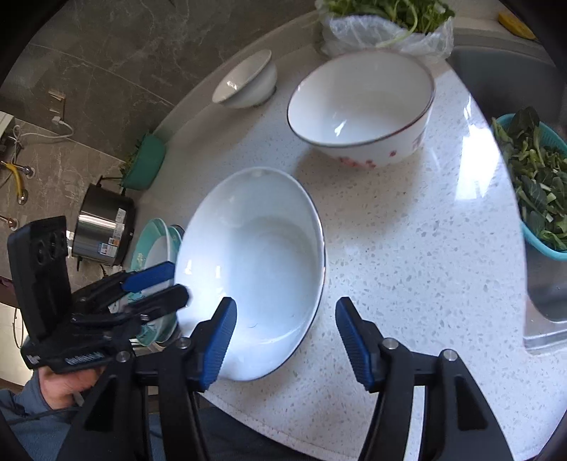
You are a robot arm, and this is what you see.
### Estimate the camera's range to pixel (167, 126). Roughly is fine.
Its depth is about 50 centimeters.

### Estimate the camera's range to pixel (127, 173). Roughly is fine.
Its depth is about 49 centimeters.

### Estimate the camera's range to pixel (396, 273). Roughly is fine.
Its depth is about 13 centimeters.

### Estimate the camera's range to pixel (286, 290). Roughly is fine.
Its depth is about 18 centimeters.

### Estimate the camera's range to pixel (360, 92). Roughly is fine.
Its depth is about 15 centimeters.

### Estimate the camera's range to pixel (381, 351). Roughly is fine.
Its depth is about 7 centimeters.

